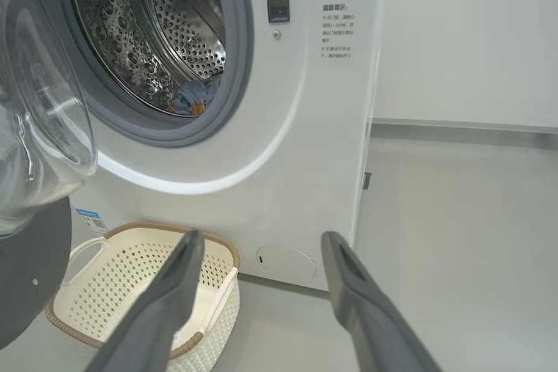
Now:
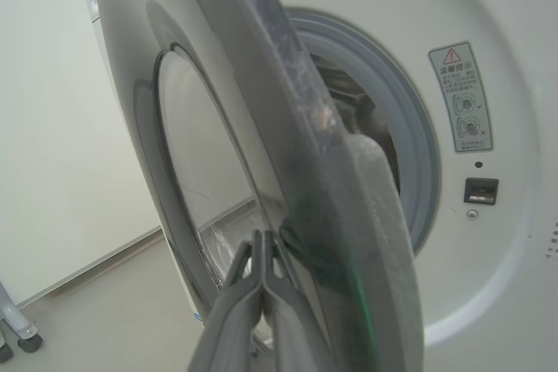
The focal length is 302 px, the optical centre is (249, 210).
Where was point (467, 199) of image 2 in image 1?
[271, 20]
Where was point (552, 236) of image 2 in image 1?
[322, 36]
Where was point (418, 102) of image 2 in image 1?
out of view
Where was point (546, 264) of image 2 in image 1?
[322, 63]
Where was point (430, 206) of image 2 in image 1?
[248, 32]
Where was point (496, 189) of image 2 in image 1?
[288, 7]
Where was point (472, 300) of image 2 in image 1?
[288, 113]
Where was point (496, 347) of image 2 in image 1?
[306, 148]
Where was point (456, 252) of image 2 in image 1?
[273, 73]
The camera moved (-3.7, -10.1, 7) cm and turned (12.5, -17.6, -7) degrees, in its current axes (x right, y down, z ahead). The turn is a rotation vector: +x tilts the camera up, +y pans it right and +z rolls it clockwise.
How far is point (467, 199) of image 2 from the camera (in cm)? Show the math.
Same point in image 1: (271, 20)
Lens distortion: small
With the camera's turn undone = (271, 20) rotated by (-12.5, 17.6, 7) degrees = (381, 101)
Shift in y = 101 - 199 = -98 px
Pixels from centre = 101 - 210 = -109 px
Depth = (focal length * move down - pixels from centre * move ahead) / shift = (302 * (-10.1) - (-109) * 7) / (-98) = (-3050.2 - (-763)) / (-98) = -2287.2 / (-98) = 23.3 cm
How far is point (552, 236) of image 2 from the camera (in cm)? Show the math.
Same point in image 1: (322, 36)
Lens distortion: too large to triangulate
Estimated depth: about 19.3 cm
